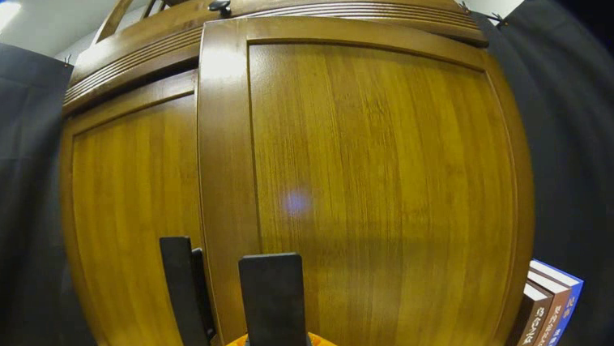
Estimate, in the real 3D scene, the distance from the point at <94, 285> to the point at <319, 256>. Round it. Tell me briefly. -> Approximately 33 centimetres.
Relative to the camera, is the point at <144, 236> farther off than the point at <275, 147>? Answer yes or no. -> Yes.
Which is nearer to the camera, would you say: the point at <94, 285> or the point at <208, 257>? Tell me briefly. -> The closer one is the point at <208, 257>.
Distance of the point at <402, 337> from the lens? Round it. Tell me briefly. -> Somewhere near 18 centimetres.
Distance of the point at <319, 256> from the lens? Round it. Tell me briefly. -> The depth is 18 centimetres.
what is distance of the point at <279, 245> to the camera
Round it. Tell me briefly. -> About 18 centimetres.
